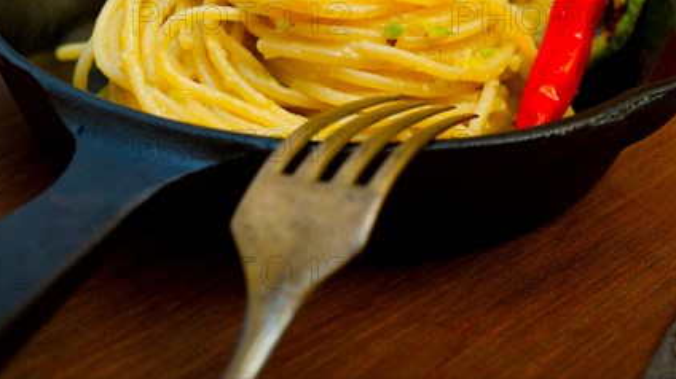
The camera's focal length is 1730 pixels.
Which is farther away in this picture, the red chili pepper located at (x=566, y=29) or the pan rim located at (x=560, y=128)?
the red chili pepper

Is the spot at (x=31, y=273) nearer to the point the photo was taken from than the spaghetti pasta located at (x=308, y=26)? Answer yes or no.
yes

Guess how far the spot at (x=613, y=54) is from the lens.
41.0 cm

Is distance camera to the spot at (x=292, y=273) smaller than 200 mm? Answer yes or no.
no

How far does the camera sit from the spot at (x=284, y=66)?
38.4 cm

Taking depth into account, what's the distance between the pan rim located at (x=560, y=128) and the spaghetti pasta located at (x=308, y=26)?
7.0 cm

